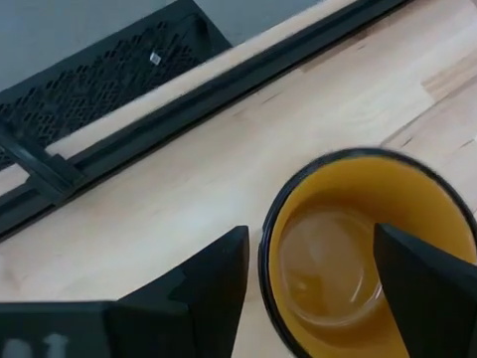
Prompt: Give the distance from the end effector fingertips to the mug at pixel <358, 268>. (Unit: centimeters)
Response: 15.2 cm

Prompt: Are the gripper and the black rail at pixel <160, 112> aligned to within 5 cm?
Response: no

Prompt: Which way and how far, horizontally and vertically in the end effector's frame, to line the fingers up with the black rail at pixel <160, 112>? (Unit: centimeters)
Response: 10.5 cm left / 2.0 cm up

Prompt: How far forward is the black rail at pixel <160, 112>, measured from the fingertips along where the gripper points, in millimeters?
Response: 160 mm

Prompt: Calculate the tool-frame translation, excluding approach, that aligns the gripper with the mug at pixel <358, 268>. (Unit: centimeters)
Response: 4.9 cm right / 9.1 cm down

